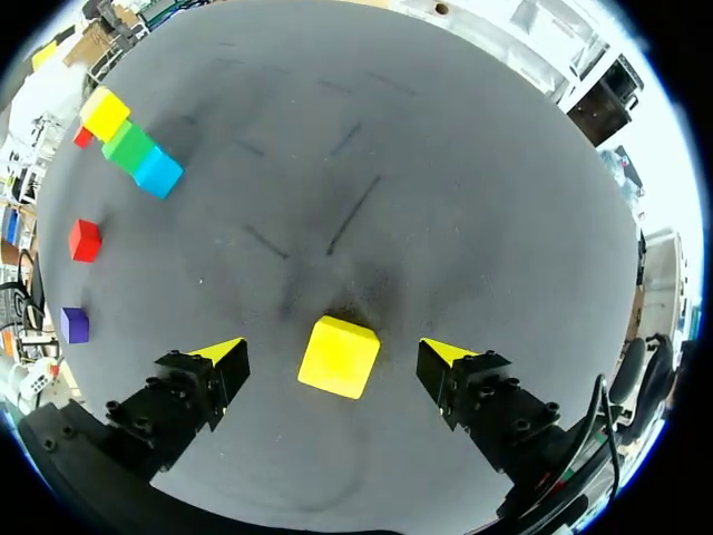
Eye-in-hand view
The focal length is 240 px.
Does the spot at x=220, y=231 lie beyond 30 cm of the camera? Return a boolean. False
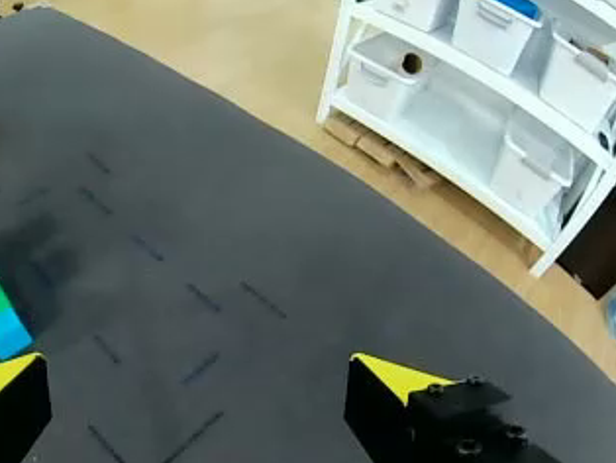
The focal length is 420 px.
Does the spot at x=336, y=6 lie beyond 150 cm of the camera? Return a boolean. True
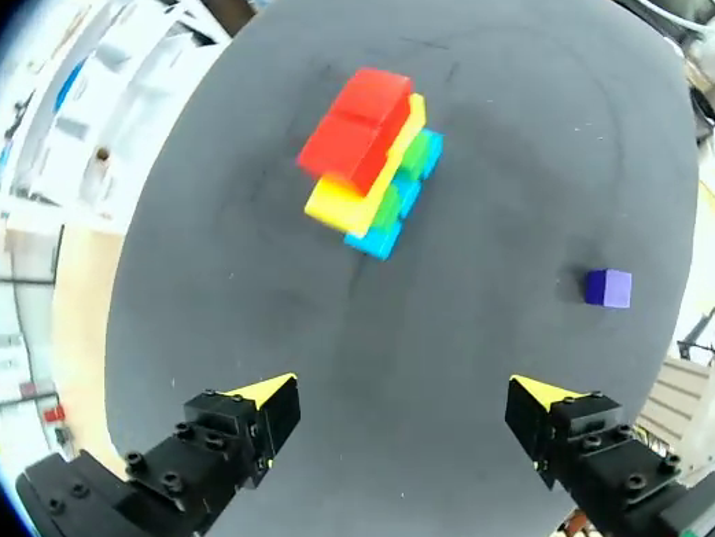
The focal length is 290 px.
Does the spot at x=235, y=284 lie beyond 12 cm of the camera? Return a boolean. True
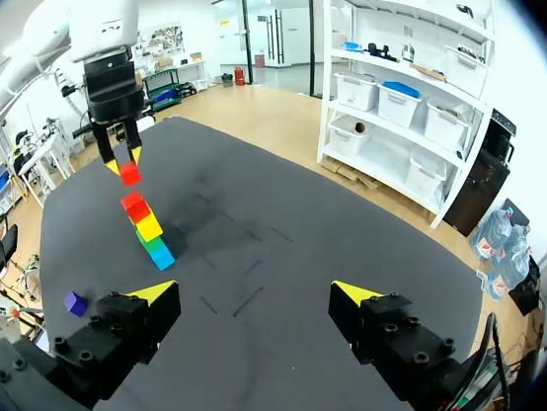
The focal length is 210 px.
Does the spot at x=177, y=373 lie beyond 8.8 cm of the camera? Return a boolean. True
